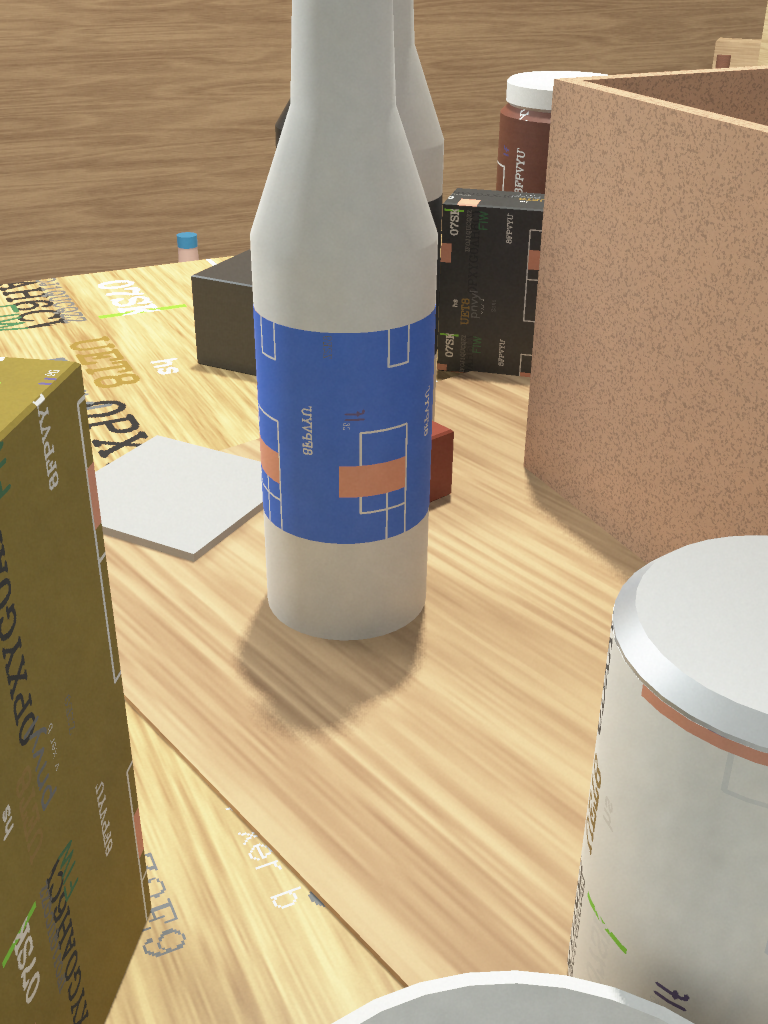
Please report the distance between the lens and the tile located at (178, 496). Answer in a sentence.
The scene depth at the tile located at (178, 496) is 48.4 cm.
How much more depth does the point at (545, 313) have than the point at (738, 396)? Answer in a sentence.
Seen from the camera, the point at (545, 313) lies further off than the point at (738, 396) by about 9.9 cm.
Estimate the depth separation of the point at (518, 703) relative to the point at (627, 687). Answer in a sentence.
How much farther the point at (518, 703) is than the point at (627, 687) from the camera: 15.4 cm.
Which lies at a shorter distance from the camera: the point at (487, 529) or the point at (709, 1008)? Answer in a sentence.
Comparing how far the point at (487, 529) and the point at (709, 1008) are from the camera, the nearer is the point at (709, 1008).
How far is the point at (727, 760) from me, looking through this camera? Answer in a sentence.
From the lens, the point at (727, 760) is about 19.7 cm away.
Can you estimate how far the tile located at (178, 496) is from the point at (627, 687)? Answer in a sentence.
The real-world distance between the point at (627, 687) and the tile located at (178, 496) is approximately 30.4 cm.
